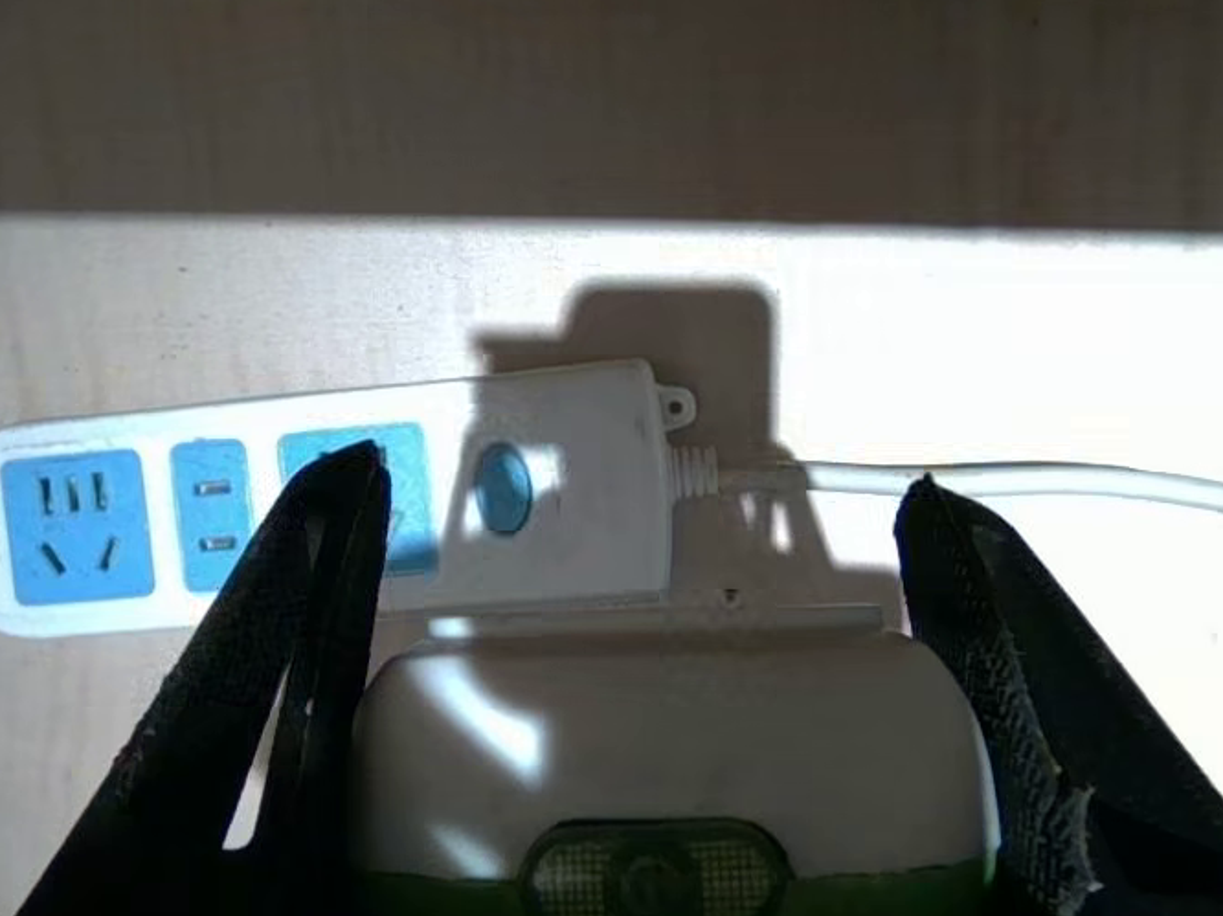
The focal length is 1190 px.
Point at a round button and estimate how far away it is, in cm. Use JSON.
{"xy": [505, 483], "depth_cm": 26.8}
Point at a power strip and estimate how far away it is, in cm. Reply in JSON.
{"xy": [96, 505], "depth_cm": 27.4}
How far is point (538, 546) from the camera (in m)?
0.269
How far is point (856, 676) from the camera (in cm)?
8.4
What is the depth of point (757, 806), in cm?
7.8
